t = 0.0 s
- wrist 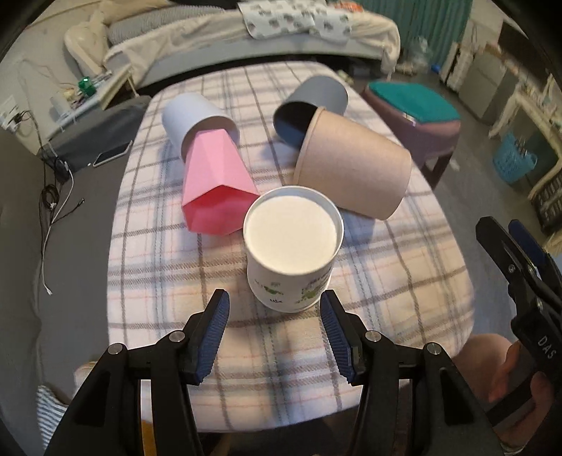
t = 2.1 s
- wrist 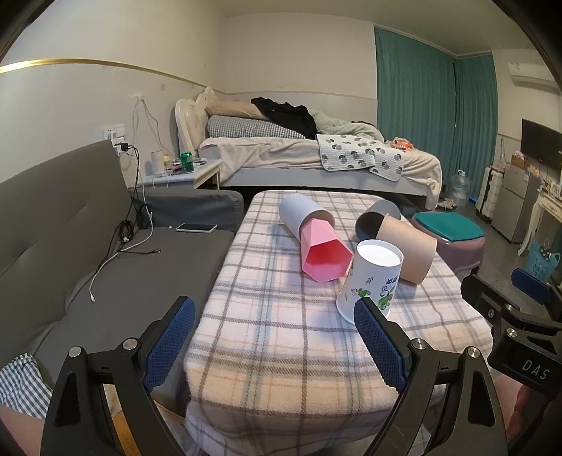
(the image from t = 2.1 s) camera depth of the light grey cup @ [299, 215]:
36 cm
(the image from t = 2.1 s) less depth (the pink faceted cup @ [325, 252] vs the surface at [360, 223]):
the pink faceted cup @ [325, 252]
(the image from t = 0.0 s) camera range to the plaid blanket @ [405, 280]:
18 cm
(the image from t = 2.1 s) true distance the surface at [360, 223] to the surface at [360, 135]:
160 cm
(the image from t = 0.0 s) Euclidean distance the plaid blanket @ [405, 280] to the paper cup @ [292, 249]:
14 cm
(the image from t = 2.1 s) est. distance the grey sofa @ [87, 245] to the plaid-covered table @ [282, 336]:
76 cm
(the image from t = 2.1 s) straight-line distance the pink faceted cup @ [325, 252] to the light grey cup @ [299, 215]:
9 cm
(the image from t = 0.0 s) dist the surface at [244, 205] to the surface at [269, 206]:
7 cm
